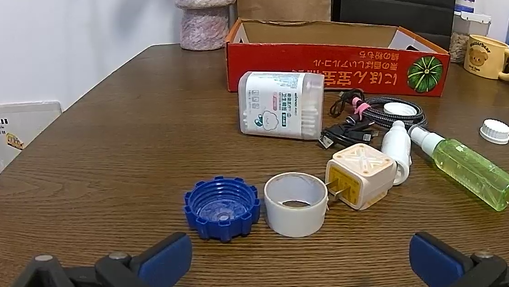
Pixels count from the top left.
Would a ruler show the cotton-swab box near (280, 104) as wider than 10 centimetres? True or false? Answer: false
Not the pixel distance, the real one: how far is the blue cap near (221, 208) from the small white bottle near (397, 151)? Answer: around 15.7 centimetres
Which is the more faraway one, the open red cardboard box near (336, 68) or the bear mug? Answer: the bear mug
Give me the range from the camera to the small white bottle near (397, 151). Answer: around 29.2 centimetres
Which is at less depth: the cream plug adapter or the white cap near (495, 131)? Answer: the cream plug adapter
